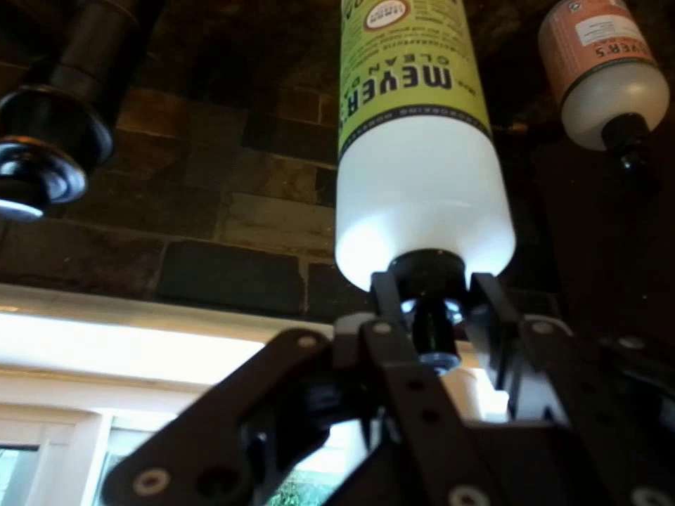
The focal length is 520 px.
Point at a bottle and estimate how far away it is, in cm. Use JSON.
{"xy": [421, 201], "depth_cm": 16.4}
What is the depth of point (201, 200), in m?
0.385
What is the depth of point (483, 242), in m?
0.168
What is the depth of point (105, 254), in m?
0.344
